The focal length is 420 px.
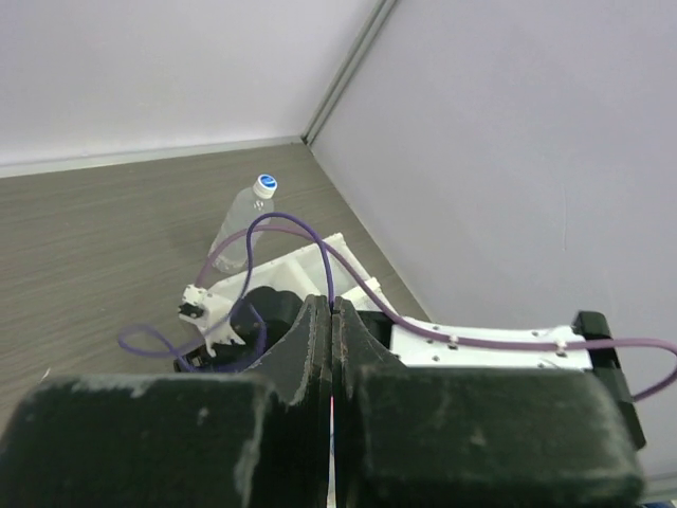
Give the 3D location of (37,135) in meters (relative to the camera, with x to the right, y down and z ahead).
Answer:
(-0.478, -0.190, 0.649)

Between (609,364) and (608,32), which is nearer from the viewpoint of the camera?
(609,364)

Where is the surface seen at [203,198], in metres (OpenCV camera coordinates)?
(-0.264, -0.112, 0.807)

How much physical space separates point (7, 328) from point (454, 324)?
81.1cm

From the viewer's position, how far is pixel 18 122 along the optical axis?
0.614 meters

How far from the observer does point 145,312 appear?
0.630 m

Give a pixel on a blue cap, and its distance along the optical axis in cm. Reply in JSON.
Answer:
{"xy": [267, 184], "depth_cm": 61.0}

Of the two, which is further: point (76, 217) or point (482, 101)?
point (482, 101)

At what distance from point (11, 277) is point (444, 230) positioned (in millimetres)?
764

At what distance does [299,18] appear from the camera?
76.5 centimetres

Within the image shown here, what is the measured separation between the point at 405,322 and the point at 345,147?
27.88 inches

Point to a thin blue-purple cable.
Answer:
(276, 214)

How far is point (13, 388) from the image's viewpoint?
0.502m

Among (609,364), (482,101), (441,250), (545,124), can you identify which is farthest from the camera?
(441,250)

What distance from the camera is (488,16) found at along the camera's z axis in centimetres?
72.2

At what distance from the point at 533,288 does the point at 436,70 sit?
1.531 ft

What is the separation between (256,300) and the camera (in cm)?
40.6

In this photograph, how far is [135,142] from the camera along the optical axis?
2.559ft

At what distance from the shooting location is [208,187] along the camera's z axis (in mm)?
828
